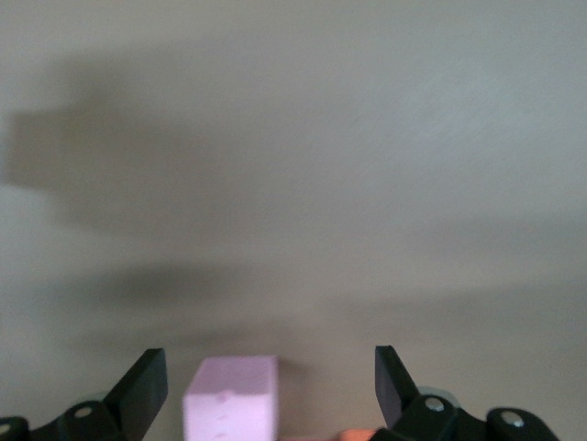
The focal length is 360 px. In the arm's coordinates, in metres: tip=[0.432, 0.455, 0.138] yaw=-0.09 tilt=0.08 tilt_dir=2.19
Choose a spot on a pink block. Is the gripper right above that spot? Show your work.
Pink block: at (230, 397)
Spot straight below the gripper: (289, 283)
Offset right in the image ≈ -0.039 m
Offset up in the image ≈ -0.069 m
Image right, in the arm's axes = (cos(yaw), sin(yaw)) = (cos(-0.09), sin(-0.09)) = (0.996, -0.090)
Image up, in the arm's axes = (-sin(yaw), cos(yaw)) = (0.090, 0.996)
Move = offset right × image right + offset up × image up = -0.039 × (0.996, -0.090) + (-0.069) × (0.090, 0.996) = (-0.045, -0.065) m
New position = tip + move = (0.432, 0.455) + (-0.045, -0.065) = (0.387, 0.390) m
Distance to move = √((-0.045)² + (-0.065)²) = 0.079 m
Lined up (within 0.02 m)? 0.079 ≥ 0.02, so no
